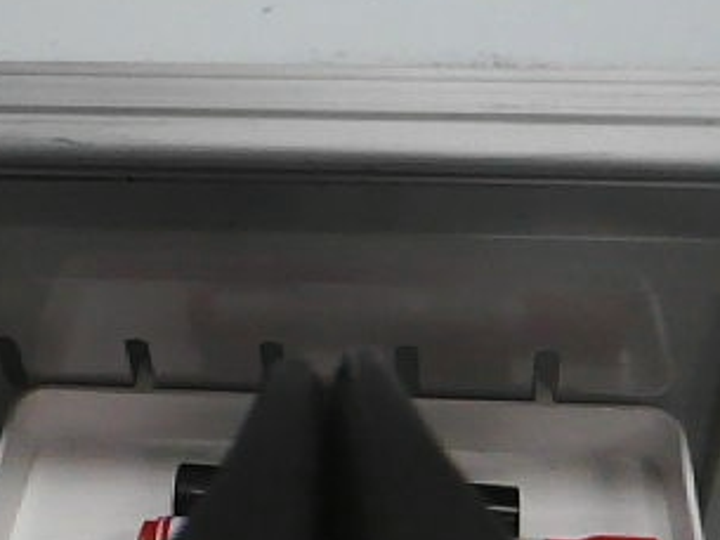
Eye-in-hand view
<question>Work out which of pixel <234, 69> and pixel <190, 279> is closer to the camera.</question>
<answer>Pixel <234, 69></answer>
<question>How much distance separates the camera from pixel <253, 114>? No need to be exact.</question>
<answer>Approx. 22 centimeters</answer>
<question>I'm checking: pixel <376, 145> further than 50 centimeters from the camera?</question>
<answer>No</answer>
